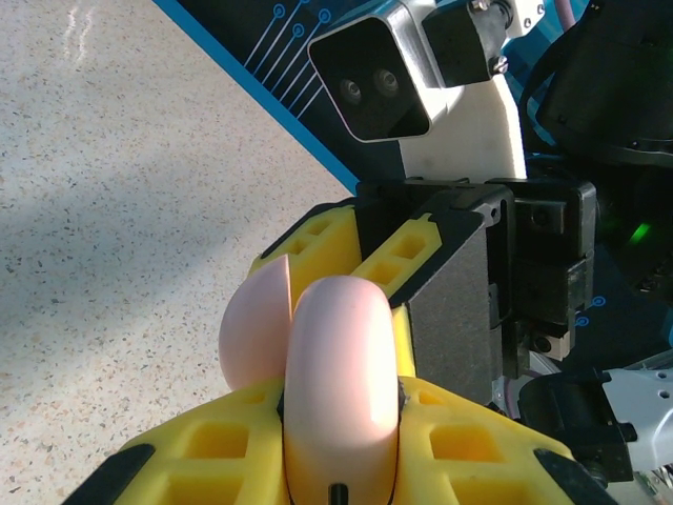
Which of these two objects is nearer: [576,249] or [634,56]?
[576,249]

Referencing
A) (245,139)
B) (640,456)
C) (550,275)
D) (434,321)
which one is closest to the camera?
(434,321)

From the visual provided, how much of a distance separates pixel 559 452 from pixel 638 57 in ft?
0.503

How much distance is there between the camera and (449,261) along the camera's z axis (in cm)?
10.5

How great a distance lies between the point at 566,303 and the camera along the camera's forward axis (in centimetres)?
12.5

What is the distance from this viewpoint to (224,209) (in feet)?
1.308

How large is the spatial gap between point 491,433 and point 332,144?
0.596 metres

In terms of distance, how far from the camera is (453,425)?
6.7 centimetres

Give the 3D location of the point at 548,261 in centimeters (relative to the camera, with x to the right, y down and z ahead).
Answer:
(6.6, 0.3, 12.8)

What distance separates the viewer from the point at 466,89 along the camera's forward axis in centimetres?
13.7

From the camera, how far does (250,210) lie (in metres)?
0.423

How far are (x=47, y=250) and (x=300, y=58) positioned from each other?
0.442 m

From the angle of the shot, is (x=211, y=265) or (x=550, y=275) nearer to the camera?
(x=550, y=275)

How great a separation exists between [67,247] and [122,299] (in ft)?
0.167

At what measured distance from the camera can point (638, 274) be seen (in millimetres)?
192

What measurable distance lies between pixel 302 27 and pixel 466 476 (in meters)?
0.615

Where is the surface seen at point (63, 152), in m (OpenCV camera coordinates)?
(-0.216, -0.079, 0.320)

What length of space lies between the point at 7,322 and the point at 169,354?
9.3 centimetres

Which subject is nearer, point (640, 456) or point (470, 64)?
point (470, 64)

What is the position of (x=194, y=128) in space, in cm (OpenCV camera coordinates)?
(-15.4, -13.3, 44.1)

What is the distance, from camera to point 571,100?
16.7 cm

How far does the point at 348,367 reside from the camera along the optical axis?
66 mm

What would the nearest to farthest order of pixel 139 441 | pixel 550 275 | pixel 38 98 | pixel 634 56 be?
pixel 139 441 < pixel 550 275 < pixel 634 56 < pixel 38 98
